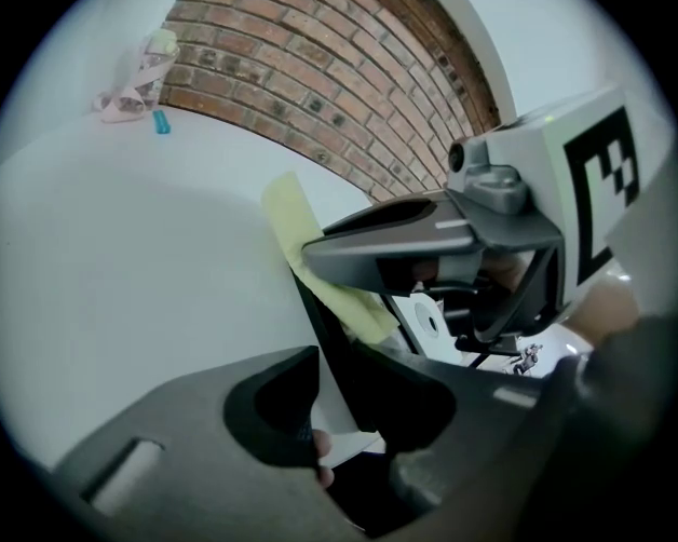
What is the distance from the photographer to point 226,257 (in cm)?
10.6

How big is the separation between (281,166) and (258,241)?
0.756 feet

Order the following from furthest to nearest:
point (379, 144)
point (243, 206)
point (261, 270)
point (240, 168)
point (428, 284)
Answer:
point (379, 144), point (240, 168), point (243, 206), point (261, 270), point (428, 284)

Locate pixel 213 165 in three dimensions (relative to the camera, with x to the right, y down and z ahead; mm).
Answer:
(-164, -137, 157)

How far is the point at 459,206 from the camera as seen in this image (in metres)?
0.082

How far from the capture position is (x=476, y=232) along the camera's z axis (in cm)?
6.4

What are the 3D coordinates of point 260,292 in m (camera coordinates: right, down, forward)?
(-0.056, 0.015, 0.109)

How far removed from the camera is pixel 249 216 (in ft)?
0.480

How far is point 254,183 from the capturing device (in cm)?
18.7

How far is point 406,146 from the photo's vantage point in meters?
0.479

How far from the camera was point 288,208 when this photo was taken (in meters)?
0.126

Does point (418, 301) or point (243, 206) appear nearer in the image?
point (243, 206)

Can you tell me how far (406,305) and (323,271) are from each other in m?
0.170

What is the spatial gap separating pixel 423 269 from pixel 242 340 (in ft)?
0.371

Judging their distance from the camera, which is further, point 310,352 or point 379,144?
point 379,144

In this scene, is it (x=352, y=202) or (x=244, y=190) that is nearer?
(x=244, y=190)

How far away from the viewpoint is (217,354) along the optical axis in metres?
0.069

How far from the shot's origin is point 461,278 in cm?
8.3

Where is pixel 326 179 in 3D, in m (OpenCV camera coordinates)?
(-0.032, -0.240, 0.392)

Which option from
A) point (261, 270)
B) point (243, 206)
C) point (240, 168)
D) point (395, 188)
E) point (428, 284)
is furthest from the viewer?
point (395, 188)

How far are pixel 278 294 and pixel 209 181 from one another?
0.500ft

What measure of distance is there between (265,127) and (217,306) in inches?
19.80

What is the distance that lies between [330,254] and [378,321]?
62mm
